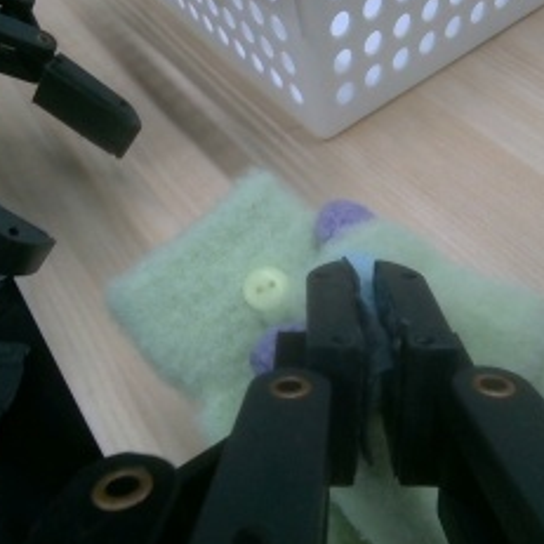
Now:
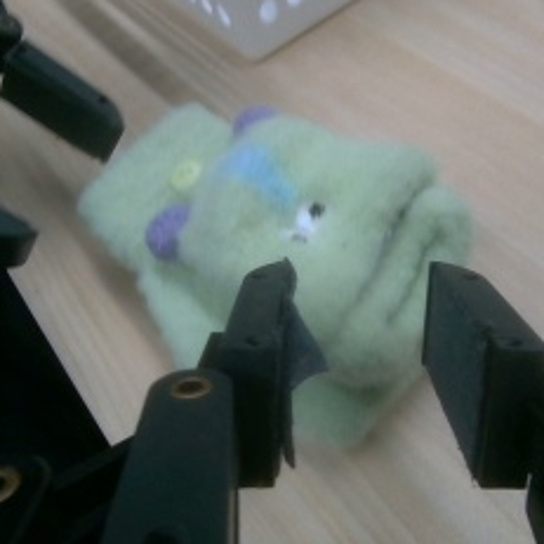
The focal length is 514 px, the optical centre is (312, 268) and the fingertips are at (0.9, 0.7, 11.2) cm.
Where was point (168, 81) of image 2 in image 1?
[229, 154]
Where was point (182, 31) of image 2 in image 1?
[247, 101]
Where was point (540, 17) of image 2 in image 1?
out of view
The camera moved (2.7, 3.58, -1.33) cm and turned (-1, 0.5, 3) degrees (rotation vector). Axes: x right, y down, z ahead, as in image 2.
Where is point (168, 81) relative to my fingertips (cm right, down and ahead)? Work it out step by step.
Same point in image 1: (229, 154)
Lens distortion: small
Without the rotation = (229, 154) rotated by (1, -0.5, -3) degrees = (218, 149)
Shift in y = 149 - 81 = 68 px
Pixels from centre = 149 - 268 = -119 px
Depth = (focal length × move down - pixels from centre × move ahead) / shift = (514 × 3.58 - (-119) × (-1.33)) / 68 = (1840.12 - 158.27) / 68 = 1681.85 / 68 = 24.7 cm
Right of the camera = (x - centre x) × depth / focal length = (168 - 312) × 24.7 / 514 = -6.9 cm
Down from the camera = (y - centre y) × depth / focal length = (81 - 268) × 24.7 / 514 = -9.0 cm
Offset = (right, down, depth) - fingertips = (-6.9, -9.0, 24.7) - (0.9, 0.7, 11.2) = (-7.8, -9.7, 13.5) cm
If I closed now, would that point be between the fingertips? no
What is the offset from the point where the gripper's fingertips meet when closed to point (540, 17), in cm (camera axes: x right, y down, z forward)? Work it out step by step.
Same point in image 1: out of view, so can't triangulate
Depth by eye ≈ 22.7 cm
Right of the camera ≈ 10.2 cm
Down from the camera ≈ -11.2 cm
Offset = (right, down, depth) - fingertips = (10.2, -11.2, 22.7) - (0.9, 0.7, 11.2) = (9.3, -11.9, 11.5) cm
If I closed now, would that point be between the fingertips? no
